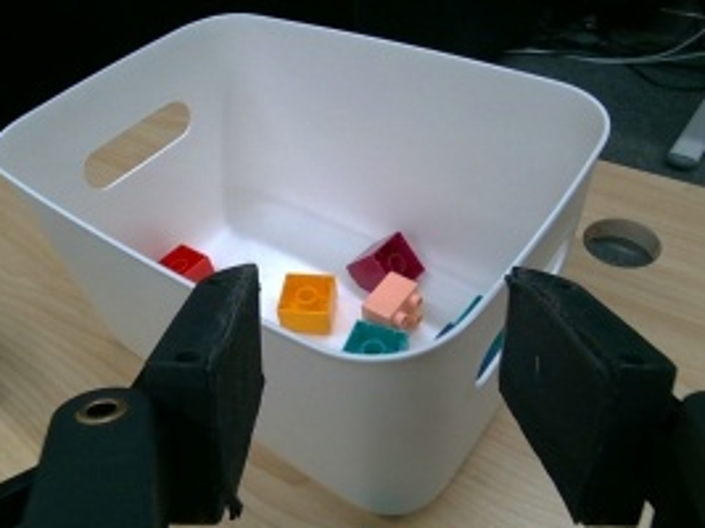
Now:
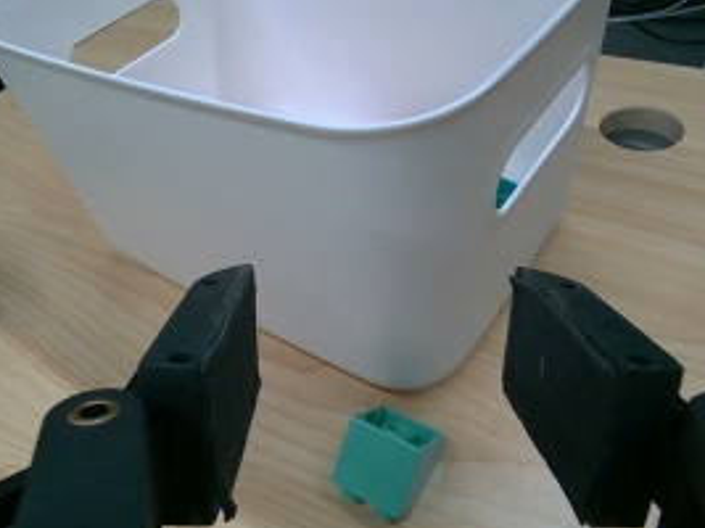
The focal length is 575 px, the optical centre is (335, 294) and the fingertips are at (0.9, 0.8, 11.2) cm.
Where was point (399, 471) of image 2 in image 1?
out of view
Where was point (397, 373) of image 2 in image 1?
[381, 498]
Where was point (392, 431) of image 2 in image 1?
out of view
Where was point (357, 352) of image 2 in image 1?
[344, 475]
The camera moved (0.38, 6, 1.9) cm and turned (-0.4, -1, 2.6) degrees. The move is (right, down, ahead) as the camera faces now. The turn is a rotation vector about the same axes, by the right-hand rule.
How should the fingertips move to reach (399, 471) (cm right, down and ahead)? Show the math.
Match in image 1: out of view, so can't triangulate
Estimated depth ≈ 21.5 cm
Right of the camera = (x - centre x) · depth / focal length = (399 - 335) · 21.5 / 575 = 2.4 cm
Down from the camera = (y - centre y) · depth / focal length = (471 - 294) · 21.5 / 575 = 6.6 cm
Offset = (right, down, depth) - fingertips = (2.4, 6.6, 21.5) - (0.9, 0.8, 11.2) = (1.5, 5.8, 10.3) cm
Between the fingers? no
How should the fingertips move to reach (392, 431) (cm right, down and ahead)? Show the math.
Match in image 1: out of view, so can't triangulate
Estimated depth ≈ 23.6 cm
Right of the camera = (x - centre x) · depth / focal length = (392 - 335) · 23.6 / 575 = 2.3 cm
Down from the camera = (y - centre y) · depth / focal length = (431 - 294) · 23.6 / 575 = 5.6 cm
Offset = (right, down, depth) - fingertips = (2.3, 5.6, 23.6) - (0.9, 0.8, 11.2) = (1.4, 4.8, 12.4) cm
Between the fingers? no
